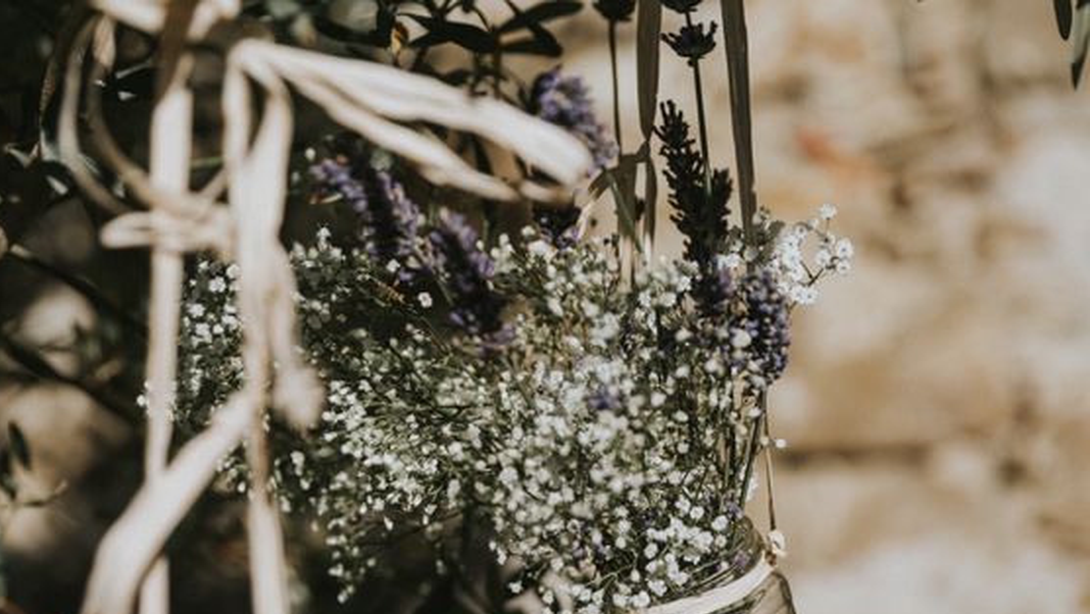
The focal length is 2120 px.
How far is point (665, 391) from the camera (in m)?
0.731
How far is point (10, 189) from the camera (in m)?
0.784
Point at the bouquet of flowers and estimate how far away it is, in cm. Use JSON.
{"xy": [565, 440], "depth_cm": 71.8}
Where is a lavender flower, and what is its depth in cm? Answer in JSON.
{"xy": [375, 208], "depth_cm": 72.9}
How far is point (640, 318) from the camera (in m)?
0.729
